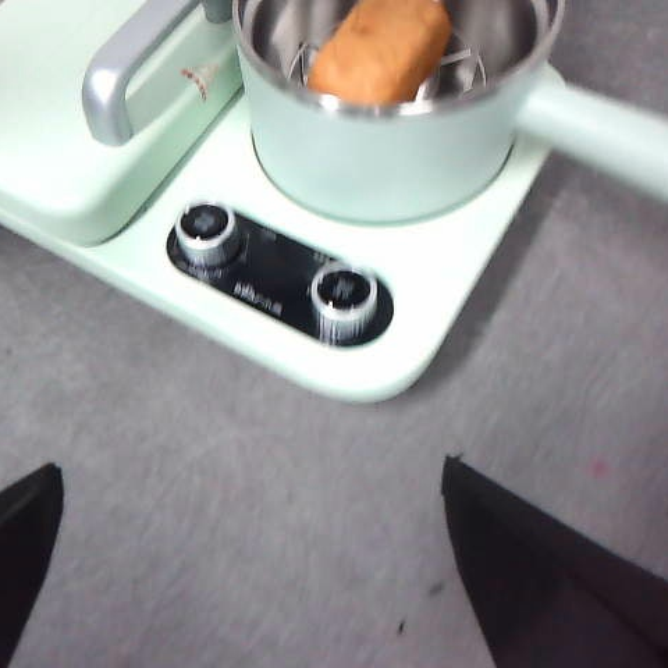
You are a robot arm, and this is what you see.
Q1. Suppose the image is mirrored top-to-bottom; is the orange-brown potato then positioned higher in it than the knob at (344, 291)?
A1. no

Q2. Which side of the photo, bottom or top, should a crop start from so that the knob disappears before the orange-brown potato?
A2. bottom

